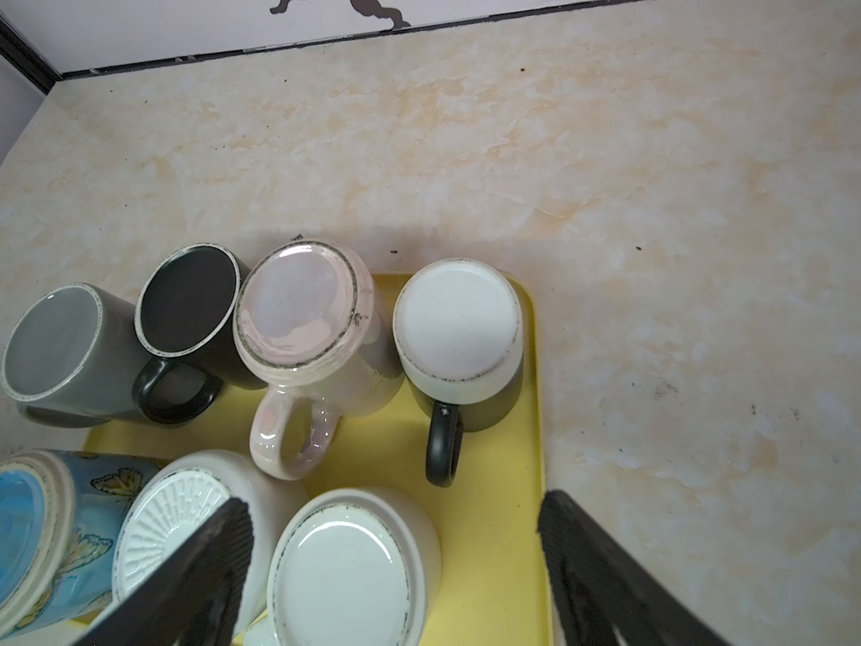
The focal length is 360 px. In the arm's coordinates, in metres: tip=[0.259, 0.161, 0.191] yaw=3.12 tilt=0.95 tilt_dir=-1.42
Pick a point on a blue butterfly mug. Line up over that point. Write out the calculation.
Blue butterfly mug: pixel (23, 550)
Where the gripper would land: (450, 505)
Gap right in the picture ≈ -0.206 m
Gap up in the picture ≈ -0.016 m
Picture right, in the arm's axes = (cos(yaw), sin(yaw)) = (cos(3.12), sin(3.12)) = (-1.000, 0.022)
Picture up, in the arm's axes = (-sin(yaw), cos(yaw)) = (-0.022, -1.000)
Move = gap right × picture right + gap up × picture up = -0.206 × (-1.000, 0.022) + (-0.016) × (-0.022, -1.000) = (0.206, 0.011) m
Target = tip + move = (0.259, 0.161) + (0.206, 0.011) = (0.465, 0.172) m
Length of the move = √(0.206² + 0.011²) = 0.206 m
Lined up to begin with (within 0.02 m)? 0.206 ≥ 0.02, so no
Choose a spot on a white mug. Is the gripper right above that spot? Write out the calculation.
White mug: pixel (313, 339)
Where the gripper would land: (450, 505)
Gap right in the picture ≈ -0.055 m
Gap up in the picture ≈ 0.074 m
Picture right, in the arm's axes = (cos(yaw), sin(yaw)) = (cos(3.12), sin(3.12)) = (-1.000, 0.022)
Picture up, in the arm's axes = (-sin(yaw), cos(yaw)) = (-0.022, -1.000)
Move = gap right × picture right + gap up × picture up = -0.055 × (-1.000, 0.022) + 0.074 × (-0.022, -1.000) = (0.053, -0.075) m
Target = tip + move = (0.259, 0.161) + (0.053, -0.075) = (0.312, 0.086) m
Length of the move = √(0.053² + (-0.075)²) = 0.092 m
Lined up (within 0.02 m)? 0.092 ≥ 0.02, so no
